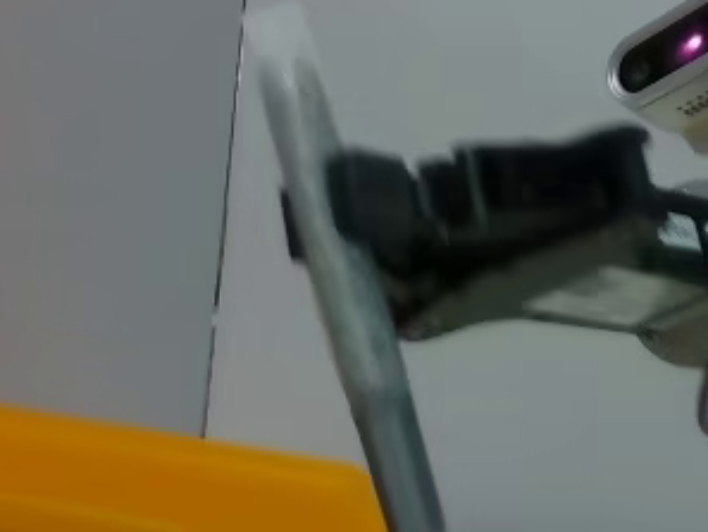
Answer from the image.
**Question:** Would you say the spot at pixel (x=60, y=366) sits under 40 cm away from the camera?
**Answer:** no

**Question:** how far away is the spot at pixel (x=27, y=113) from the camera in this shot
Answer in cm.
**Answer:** 73.8

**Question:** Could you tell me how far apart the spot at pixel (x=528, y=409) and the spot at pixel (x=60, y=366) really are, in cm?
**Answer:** 30.3

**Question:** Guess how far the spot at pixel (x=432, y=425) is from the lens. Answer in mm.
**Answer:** 934

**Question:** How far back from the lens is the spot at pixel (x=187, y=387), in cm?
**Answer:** 92.2

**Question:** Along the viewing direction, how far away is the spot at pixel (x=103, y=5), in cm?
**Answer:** 79.0

